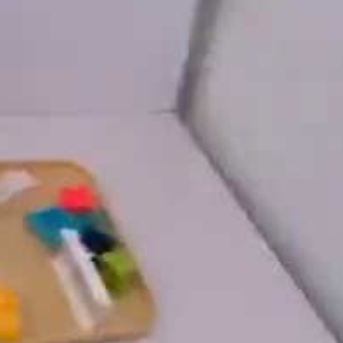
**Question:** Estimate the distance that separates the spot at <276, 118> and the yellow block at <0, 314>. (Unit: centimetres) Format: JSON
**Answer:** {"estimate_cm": 39.9}

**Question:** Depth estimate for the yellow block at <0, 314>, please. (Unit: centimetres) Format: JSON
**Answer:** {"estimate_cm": 57.2}

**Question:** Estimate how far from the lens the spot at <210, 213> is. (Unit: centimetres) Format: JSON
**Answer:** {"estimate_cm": 80.8}

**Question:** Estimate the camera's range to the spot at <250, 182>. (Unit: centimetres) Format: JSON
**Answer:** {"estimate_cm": 86.2}

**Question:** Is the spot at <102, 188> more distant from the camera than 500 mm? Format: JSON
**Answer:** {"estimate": true}

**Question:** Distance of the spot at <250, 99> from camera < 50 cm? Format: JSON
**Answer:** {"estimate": false}

